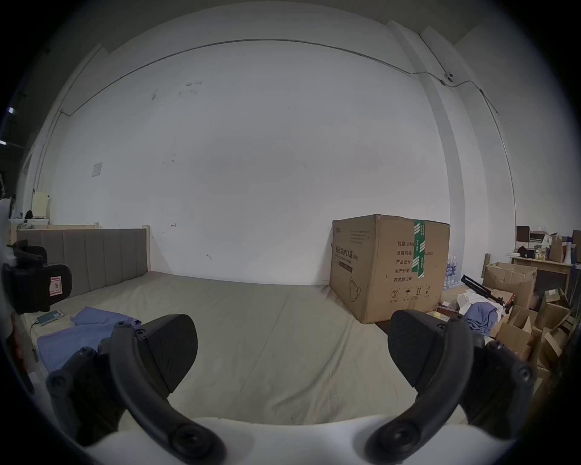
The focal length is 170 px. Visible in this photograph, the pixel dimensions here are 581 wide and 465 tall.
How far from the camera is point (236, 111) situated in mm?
1191

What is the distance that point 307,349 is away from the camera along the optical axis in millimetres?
494

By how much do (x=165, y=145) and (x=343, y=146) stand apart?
1.554 m

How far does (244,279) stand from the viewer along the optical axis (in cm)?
122.5

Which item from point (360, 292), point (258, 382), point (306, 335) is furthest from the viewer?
point (360, 292)

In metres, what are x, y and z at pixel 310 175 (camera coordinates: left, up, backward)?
(-0.151, 0.434, -1.244)

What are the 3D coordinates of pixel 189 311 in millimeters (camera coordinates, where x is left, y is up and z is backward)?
(463, -361, -653)

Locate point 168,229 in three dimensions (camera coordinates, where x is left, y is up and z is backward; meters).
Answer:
(0.991, 0.028, -1.174)

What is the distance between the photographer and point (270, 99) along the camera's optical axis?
1.208m

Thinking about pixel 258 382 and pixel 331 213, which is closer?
pixel 258 382

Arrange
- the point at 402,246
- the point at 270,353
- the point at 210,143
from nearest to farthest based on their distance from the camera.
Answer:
1. the point at 270,353
2. the point at 402,246
3. the point at 210,143

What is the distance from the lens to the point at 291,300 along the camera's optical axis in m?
0.934

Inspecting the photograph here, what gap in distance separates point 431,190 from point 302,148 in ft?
4.351

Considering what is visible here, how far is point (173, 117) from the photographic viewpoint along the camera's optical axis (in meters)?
1.146

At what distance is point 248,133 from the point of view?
1.205 metres

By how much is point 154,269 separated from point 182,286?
0.528m

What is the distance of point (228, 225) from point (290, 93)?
50.35 inches

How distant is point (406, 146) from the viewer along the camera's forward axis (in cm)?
127.8

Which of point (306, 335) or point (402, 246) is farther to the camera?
point (402, 246)

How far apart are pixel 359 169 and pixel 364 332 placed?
45.93 inches

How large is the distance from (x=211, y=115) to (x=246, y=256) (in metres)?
1.253

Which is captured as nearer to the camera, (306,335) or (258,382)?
(258,382)

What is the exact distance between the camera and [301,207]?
4.095 ft
